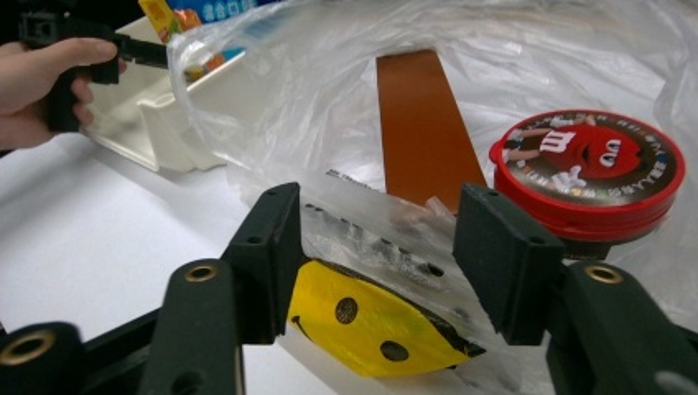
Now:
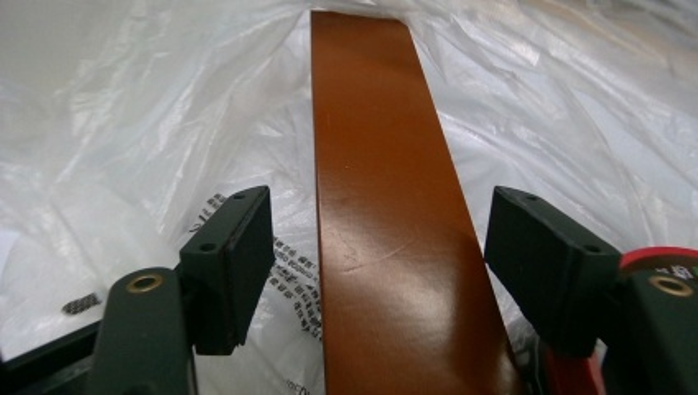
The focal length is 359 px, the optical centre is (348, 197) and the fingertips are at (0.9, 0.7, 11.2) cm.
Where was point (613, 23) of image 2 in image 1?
[554, 14]
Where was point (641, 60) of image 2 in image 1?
[578, 29]
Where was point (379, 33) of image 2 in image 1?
[417, 60]
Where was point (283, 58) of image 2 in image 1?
[362, 88]
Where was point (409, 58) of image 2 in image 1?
[437, 71]
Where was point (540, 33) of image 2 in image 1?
[519, 33]
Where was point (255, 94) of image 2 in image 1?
[346, 110]
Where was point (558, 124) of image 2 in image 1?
[551, 87]
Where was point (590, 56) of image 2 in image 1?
[550, 37]
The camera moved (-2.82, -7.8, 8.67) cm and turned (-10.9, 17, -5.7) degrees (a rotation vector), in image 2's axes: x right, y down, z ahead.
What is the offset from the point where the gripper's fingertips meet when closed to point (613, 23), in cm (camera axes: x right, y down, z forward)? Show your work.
Match in image 1: (554, 14)
Lens distortion: small
Without the rotation = (554, 14) rotated by (10.9, -17, 5.7) degrees = (463, -34)
Shift in x = 463 − 613 = -150 px
Pixels from centre = 463 − 348 = 115 px
Depth = (focal length × move right − pixels from centre × move ahead) ÷ shift = (359 × (-2.82) − 115 × 8.67) ÷ (-150) = (-1012.38 − 997.05) ÷ (-150) = -2009.43 ÷ (-150) = 13.4 cm
Right of the camera ≈ 10.0 cm
Down from the camera ≈ -6.6 cm
Offset = (right, down, depth) − fingertips = (10.0, -6.6, 13.4) − (0.9, 0.7, 11.2) = (9.1, -7.3, 2.2) cm
Between the fingers? no
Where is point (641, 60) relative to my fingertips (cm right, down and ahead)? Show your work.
Match in image 1: (578, 29)
Lens distortion: small
Without the rotation = (578, 29) rotated by (10.9, -17, 5.7) degrees = (480, -13)
Shift in x = 480 − 641 = -161 px
Pixels from centre = 480 − 348 = 132 px
Depth = (focal length × move right − pixels from centre × move ahead) ÷ shift = (359 × (-2.82) − 132 × 8.67) ÷ (-161) = (-1012.38 − 1144.44) ÷ (-161) = -2156.82 ÷ (-161) = 13.4 cm
Right of the camera = (x − centre x) × depth ÷ focal length = (641 − 348) × 13.4 ÷ 359 = 10.9 cm
Down from the camera = (y − centre y) × depth ÷ focal length = (60 − 197) × 13.4 ÷ 359 = -5.1 cm
Offset = (right, down, depth) − fingertips = (10.9, -5.1, 13.4) − (0.9, 0.7, 11.2) = (10.0, -5.8, 2.2) cm
Between the fingers? no
